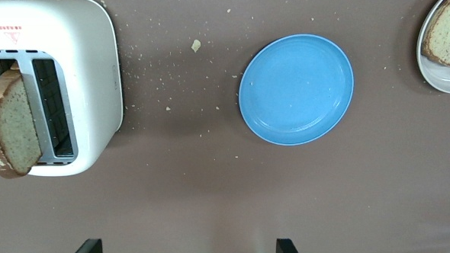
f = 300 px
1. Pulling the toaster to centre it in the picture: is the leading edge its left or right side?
right
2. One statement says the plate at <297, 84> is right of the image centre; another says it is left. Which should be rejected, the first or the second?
the second
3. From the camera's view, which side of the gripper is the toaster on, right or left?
left
